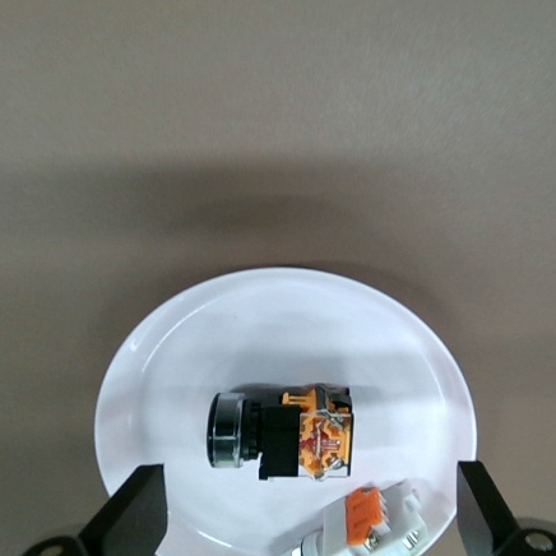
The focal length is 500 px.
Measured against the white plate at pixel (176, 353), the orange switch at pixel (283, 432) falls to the right in the image.
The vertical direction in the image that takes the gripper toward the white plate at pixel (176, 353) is up.
